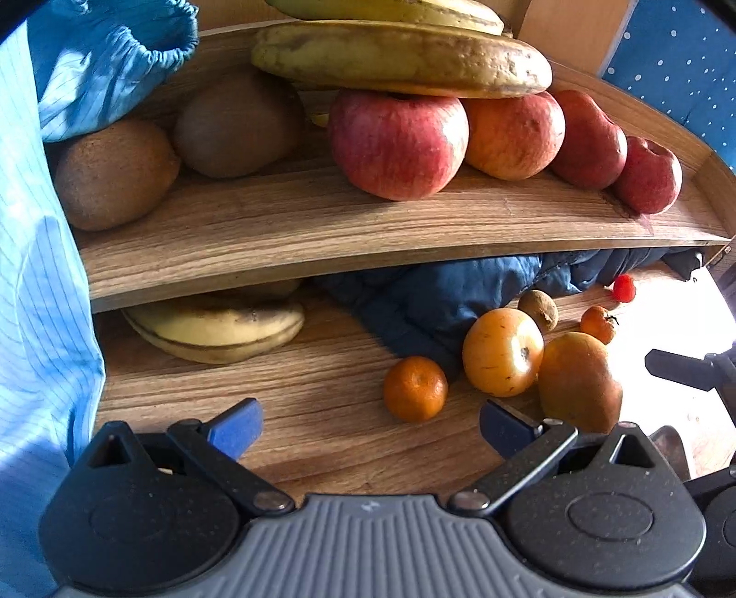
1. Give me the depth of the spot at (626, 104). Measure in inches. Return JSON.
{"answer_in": 7.5}
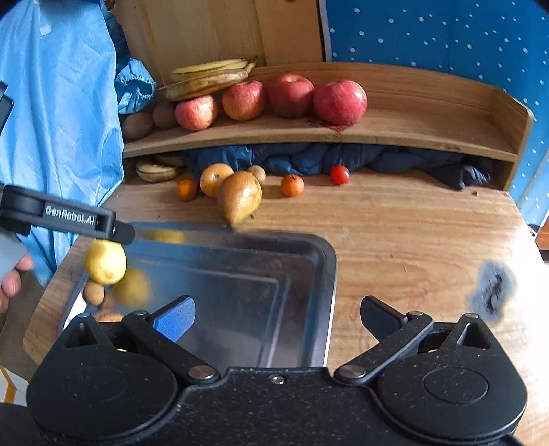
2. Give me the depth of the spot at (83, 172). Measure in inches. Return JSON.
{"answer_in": 13.6}
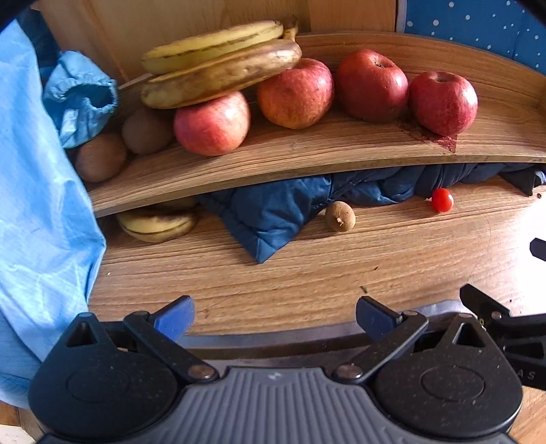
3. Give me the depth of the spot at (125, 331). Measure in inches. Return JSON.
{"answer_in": 3.1}
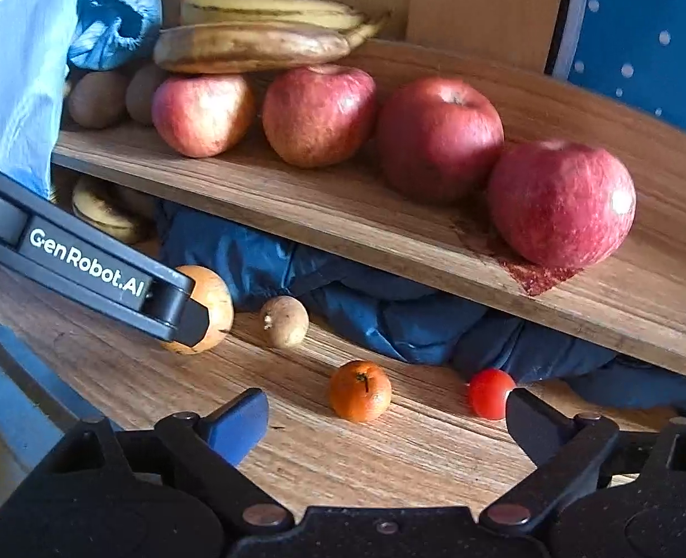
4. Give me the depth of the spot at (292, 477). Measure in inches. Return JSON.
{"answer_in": 6.8}
